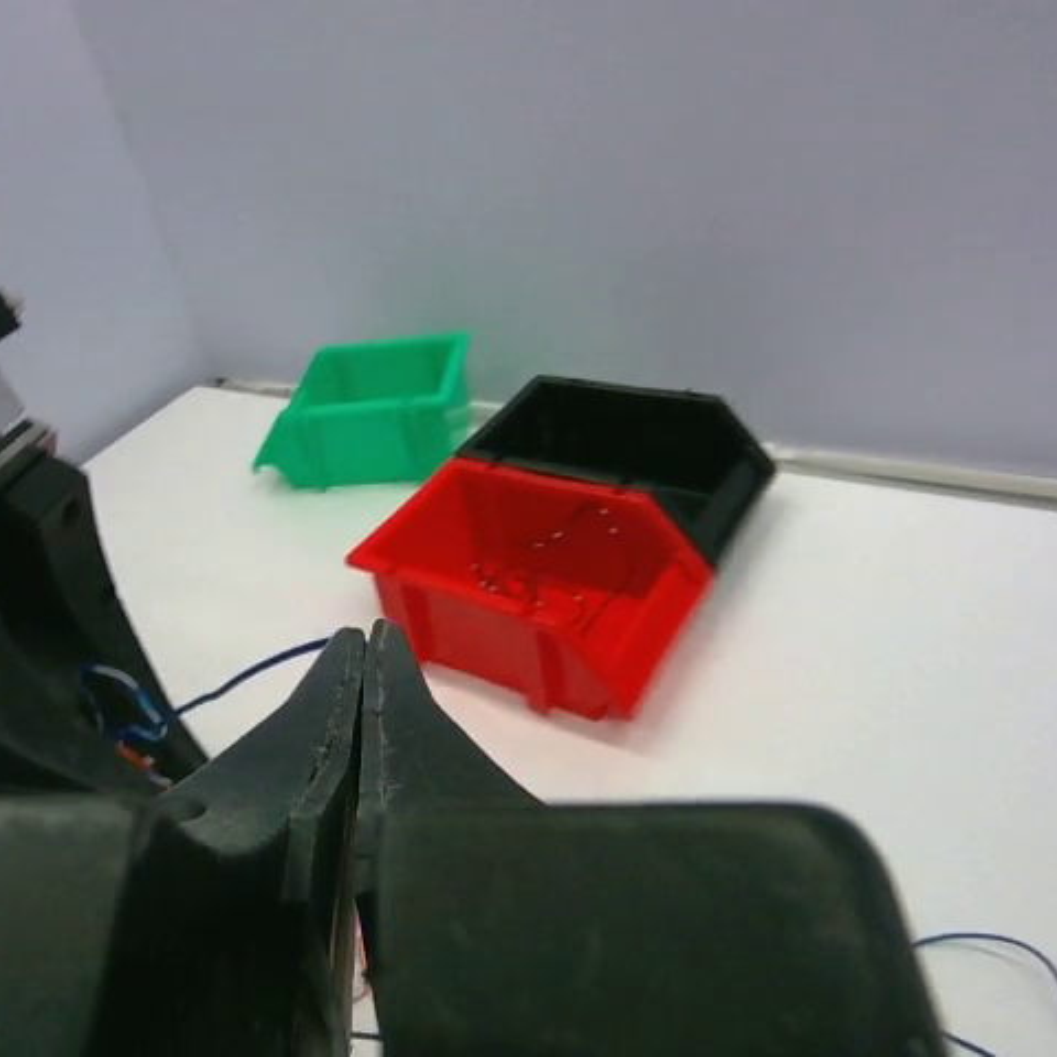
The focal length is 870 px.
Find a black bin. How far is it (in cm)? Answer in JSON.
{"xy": [672, 445], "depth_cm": 61.0}
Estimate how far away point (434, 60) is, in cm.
63.2
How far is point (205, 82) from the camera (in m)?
0.76
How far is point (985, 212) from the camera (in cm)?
49.9
